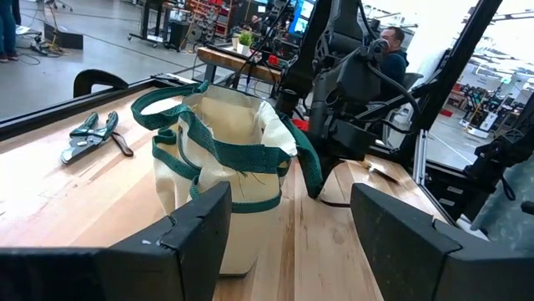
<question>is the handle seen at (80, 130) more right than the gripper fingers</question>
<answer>no</answer>
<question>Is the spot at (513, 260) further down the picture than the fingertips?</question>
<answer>yes</answer>
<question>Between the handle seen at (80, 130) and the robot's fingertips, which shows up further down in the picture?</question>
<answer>the robot's fingertips</answer>
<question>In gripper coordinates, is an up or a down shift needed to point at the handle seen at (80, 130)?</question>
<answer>down</answer>
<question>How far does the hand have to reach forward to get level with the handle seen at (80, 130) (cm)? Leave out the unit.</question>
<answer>27.1</answer>
